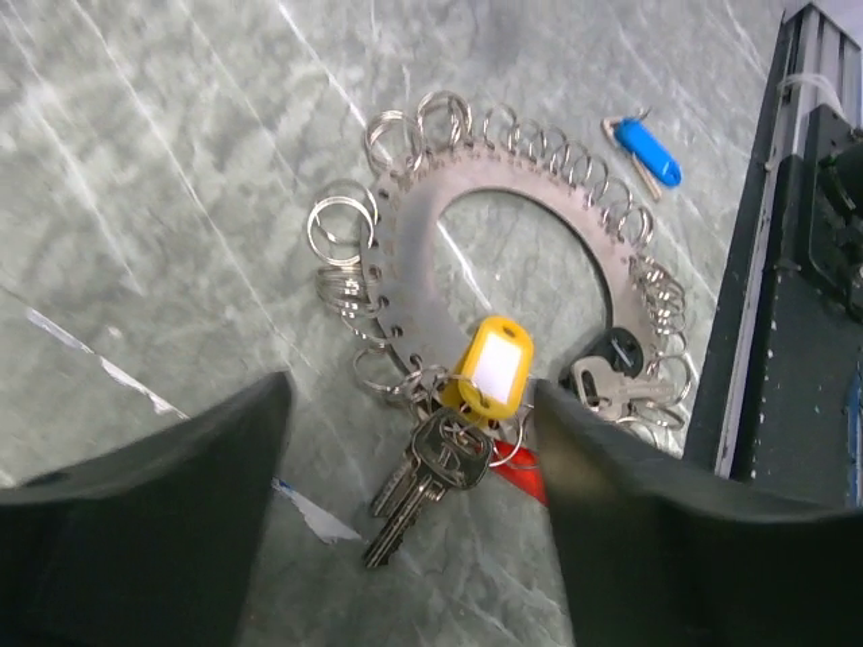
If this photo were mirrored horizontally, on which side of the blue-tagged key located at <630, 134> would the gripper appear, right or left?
right
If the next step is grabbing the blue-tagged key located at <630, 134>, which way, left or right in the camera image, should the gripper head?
right
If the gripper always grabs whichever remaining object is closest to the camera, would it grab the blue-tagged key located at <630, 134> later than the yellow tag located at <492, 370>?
yes
